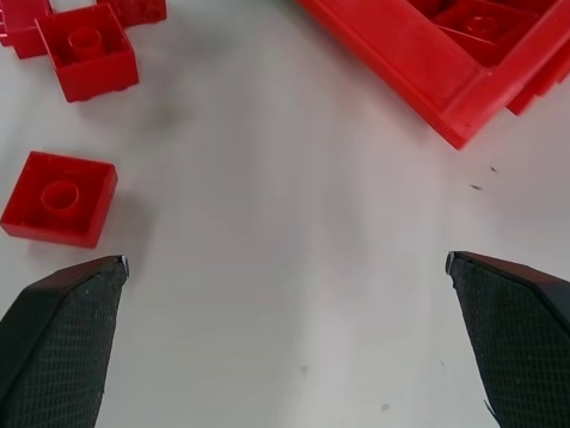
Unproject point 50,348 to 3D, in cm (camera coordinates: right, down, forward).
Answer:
(-3.3, 1.9, 6.5)

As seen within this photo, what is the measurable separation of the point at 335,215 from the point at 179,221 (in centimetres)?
6.4

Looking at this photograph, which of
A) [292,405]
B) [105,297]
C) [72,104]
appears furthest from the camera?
[72,104]

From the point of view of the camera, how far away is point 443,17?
0.21 meters

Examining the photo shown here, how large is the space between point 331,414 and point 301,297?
0.04 metres

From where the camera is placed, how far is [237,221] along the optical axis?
0.19 m

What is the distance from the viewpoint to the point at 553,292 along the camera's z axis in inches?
2.94

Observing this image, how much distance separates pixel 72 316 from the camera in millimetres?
73

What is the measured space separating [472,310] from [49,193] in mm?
143

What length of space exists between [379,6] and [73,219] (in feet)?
0.50

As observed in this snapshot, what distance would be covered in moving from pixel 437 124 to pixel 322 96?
2.31 inches

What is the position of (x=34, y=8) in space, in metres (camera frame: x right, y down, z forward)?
(-0.110, -0.090, 0.205)

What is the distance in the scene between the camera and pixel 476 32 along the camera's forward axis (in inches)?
8.16

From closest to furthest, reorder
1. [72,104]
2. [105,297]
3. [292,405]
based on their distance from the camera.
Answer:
[105,297] < [292,405] < [72,104]

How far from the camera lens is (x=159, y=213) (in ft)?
0.62

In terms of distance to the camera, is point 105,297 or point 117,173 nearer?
point 105,297

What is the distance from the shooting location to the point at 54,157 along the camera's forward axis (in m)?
0.17

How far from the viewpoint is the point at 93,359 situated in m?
0.08

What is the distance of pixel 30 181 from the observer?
16.8 centimetres

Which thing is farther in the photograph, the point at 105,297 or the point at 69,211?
the point at 69,211

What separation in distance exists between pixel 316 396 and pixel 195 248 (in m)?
0.07

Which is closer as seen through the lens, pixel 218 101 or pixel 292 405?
pixel 292 405

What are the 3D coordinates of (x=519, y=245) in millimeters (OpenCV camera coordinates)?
(99, 13, 201)
